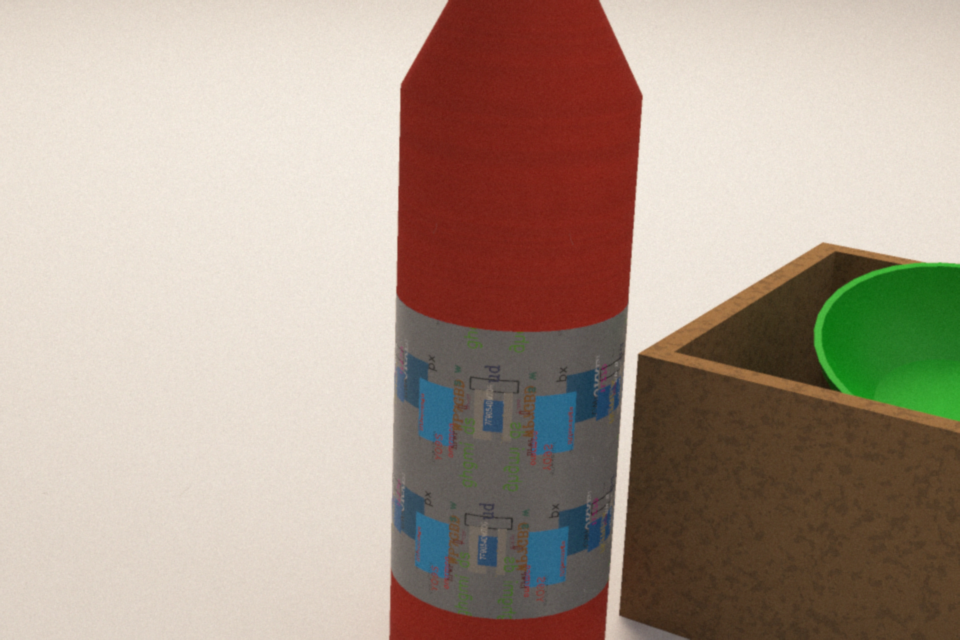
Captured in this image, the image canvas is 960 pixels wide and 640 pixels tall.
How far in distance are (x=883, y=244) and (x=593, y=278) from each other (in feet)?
2.35

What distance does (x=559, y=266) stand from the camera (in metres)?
0.58

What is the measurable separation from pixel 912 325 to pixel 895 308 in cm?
1.1

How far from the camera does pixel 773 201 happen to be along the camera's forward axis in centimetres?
136.0

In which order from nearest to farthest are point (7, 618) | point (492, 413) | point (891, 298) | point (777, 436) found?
1. point (492, 413)
2. point (777, 436)
3. point (7, 618)
4. point (891, 298)

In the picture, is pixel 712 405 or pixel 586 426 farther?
pixel 712 405

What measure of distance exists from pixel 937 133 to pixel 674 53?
0.44 meters

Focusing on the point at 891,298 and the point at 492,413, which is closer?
the point at 492,413

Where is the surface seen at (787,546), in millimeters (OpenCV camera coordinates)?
(122, 90, 655)

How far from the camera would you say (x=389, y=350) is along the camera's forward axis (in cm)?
100.2

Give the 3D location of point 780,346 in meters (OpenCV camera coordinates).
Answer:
(0.141, 0.012, 0.777)

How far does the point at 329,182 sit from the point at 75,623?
0.72m

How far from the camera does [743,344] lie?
0.74 meters

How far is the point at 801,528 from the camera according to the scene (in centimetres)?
64.9

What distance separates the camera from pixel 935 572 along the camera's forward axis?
24.53 inches

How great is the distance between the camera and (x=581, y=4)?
572 mm

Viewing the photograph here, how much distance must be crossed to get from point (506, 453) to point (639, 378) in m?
0.09

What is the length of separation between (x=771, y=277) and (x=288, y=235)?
0.53 m

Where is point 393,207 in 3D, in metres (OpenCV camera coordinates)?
(-0.068, -0.088, 1.302)

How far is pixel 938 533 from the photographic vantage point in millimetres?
618

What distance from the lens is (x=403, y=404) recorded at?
620 millimetres

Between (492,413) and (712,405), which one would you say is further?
(712,405)

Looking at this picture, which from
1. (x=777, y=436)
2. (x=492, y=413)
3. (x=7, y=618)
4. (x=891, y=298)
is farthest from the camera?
(x=891, y=298)
